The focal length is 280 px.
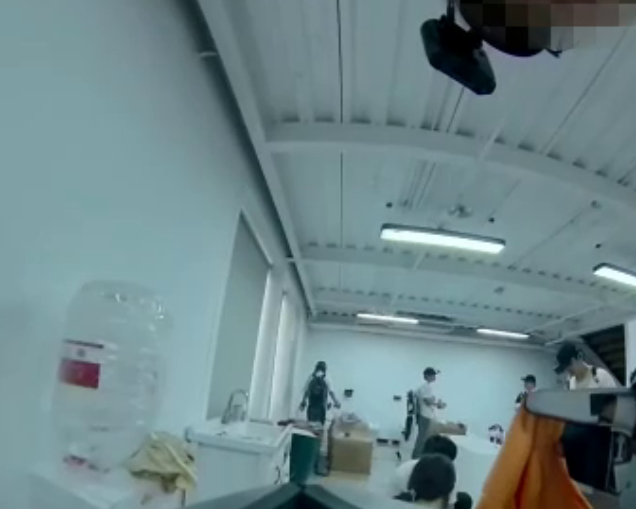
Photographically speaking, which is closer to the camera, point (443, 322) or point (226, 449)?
point (226, 449)

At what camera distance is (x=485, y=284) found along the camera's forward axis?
3765 mm

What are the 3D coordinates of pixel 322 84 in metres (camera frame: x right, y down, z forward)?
(0.040, -1.067, 1.781)

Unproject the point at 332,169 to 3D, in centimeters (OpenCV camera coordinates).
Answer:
(12.0, -71.3, 247.3)

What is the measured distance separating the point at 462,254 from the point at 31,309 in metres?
3.817

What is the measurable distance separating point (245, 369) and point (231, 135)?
1.994 m

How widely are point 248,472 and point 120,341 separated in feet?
3.531

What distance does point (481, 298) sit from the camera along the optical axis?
4.136 m

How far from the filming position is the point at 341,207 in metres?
2.946

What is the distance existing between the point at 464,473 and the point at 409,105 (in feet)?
11.358

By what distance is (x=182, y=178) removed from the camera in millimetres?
1335

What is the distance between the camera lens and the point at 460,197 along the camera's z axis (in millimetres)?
2417

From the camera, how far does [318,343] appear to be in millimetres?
4268

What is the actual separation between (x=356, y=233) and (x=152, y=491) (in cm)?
313.4

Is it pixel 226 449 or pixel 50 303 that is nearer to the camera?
pixel 50 303

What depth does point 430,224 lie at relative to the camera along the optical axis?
2.985m

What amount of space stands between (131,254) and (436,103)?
190.2 cm

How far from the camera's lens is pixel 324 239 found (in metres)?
3.569

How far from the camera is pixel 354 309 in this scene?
4309mm

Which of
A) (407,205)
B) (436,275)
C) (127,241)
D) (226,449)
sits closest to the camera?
(127,241)

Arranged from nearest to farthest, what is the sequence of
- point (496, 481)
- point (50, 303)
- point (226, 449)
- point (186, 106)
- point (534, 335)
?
point (496, 481), point (50, 303), point (226, 449), point (186, 106), point (534, 335)

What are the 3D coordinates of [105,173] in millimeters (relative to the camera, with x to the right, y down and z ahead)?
(-687, -313, 842)

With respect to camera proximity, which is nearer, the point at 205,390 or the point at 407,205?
the point at 205,390
